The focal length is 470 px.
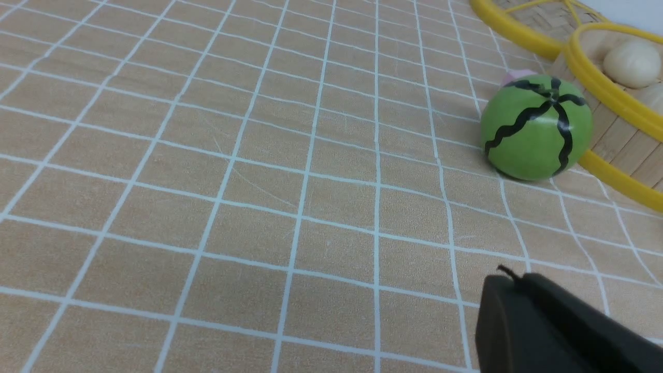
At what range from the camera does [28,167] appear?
254 millimetres

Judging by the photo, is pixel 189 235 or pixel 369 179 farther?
pixel 369 179

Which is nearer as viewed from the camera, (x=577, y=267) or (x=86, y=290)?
(x=86, y=290)

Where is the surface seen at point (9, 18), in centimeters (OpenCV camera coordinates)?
(-24.0, -12.9, 34.5)

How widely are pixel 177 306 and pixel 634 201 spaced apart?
354 millimetres

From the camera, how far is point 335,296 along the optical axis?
243 millimetres

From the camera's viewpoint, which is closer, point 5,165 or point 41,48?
point 5,165

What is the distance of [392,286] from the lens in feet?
0.84

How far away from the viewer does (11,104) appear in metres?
0.28

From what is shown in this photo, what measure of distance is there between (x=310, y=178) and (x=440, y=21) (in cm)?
34.0

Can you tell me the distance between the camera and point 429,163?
0.34 meters

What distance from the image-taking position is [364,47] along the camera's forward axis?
45.2 centimetres

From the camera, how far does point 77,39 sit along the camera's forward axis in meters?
0.35

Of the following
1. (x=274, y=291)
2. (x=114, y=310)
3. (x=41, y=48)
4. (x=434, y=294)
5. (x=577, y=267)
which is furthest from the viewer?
(x=41, y=48)

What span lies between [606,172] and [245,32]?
32.6cm

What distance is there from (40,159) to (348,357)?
19.8 cm

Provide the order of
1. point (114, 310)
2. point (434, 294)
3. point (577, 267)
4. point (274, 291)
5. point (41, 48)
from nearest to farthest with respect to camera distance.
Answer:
point (114, 310) → point (274, 291) → point (434, 294) → point (577, 267) → point (41, 48)

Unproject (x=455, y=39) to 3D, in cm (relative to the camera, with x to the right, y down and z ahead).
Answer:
(13.4, -17.0, 51.9)

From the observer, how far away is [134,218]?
248 mm

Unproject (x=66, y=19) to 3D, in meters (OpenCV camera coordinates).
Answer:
(-0.206, -0.133, 0.362)

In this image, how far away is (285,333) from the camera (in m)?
0.22

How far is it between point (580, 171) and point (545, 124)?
4.33 inches

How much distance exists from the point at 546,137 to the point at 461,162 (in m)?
0.06
